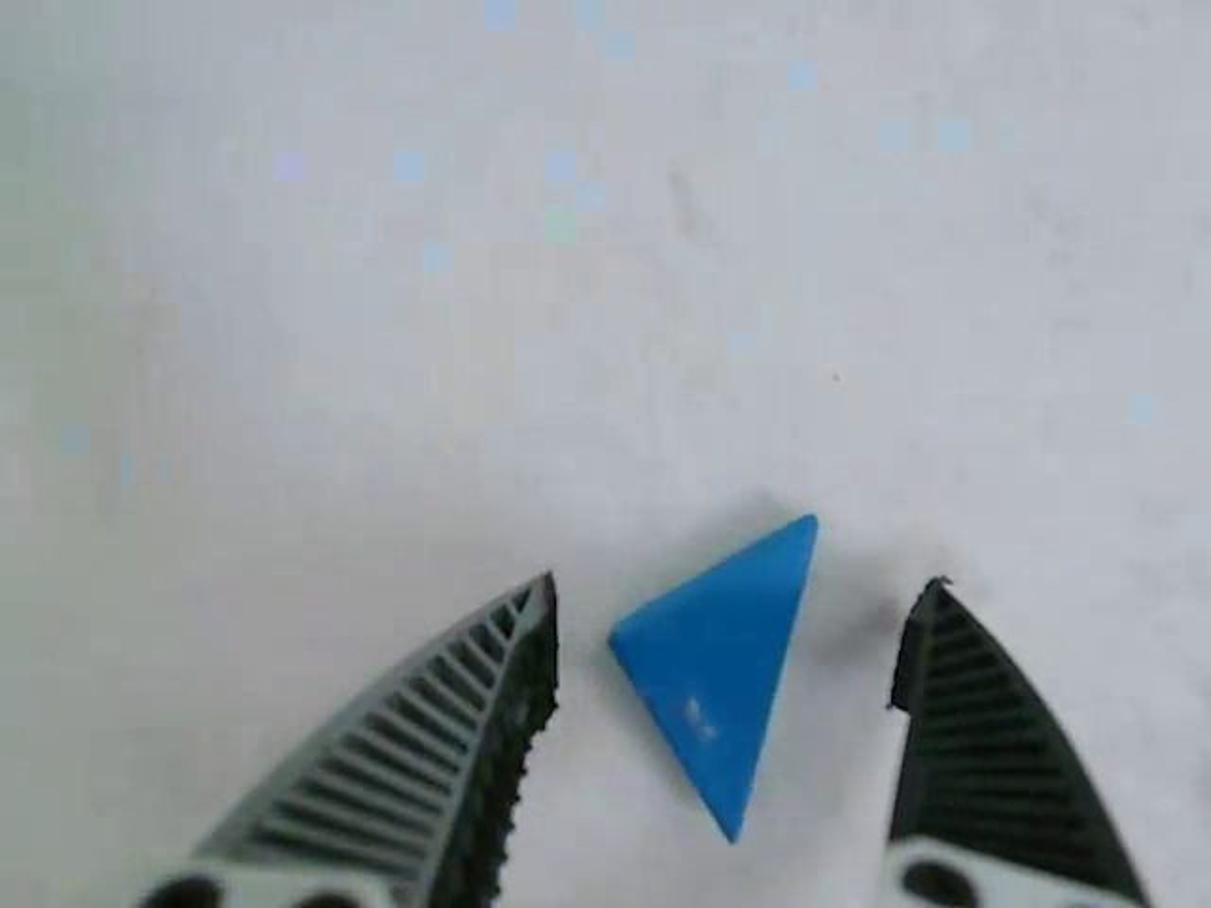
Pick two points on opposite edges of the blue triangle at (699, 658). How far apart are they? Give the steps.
Actual span: about 2.3 cm
Edges: (610, 636), (778, 679)
Apparent span = sqrt((778 - 610)^2 + (679 - 636)^2) = 173 px
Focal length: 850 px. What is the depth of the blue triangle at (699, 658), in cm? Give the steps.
Depth = focal length * actual span / apparent span = 850 * 2.3 / 173 = 11.3 cm
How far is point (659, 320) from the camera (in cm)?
11.7
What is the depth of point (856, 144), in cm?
11.5
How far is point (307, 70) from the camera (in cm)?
11.6
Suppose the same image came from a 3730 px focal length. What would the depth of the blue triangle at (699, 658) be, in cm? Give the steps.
Depth = focal length * actual span / apparent span = 3730 * 2.3 / 173 = 49.6 cm
